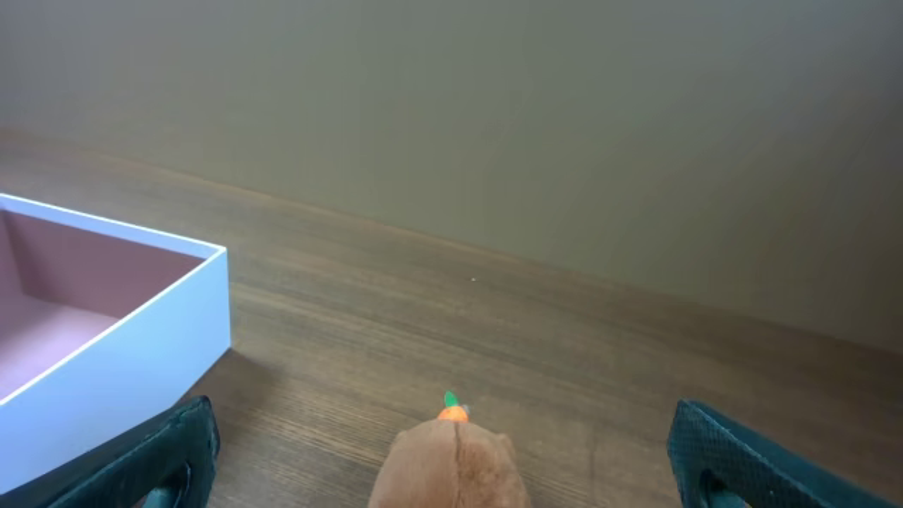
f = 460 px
### Please tell me if, in the camera image, the end effector must shift up or down to be aimed at the plush.
Move the hand down.

### what's the forward distance to the plush from the fingertips along the approach axis
Measure in inches.
About 3.0 in, forward only.

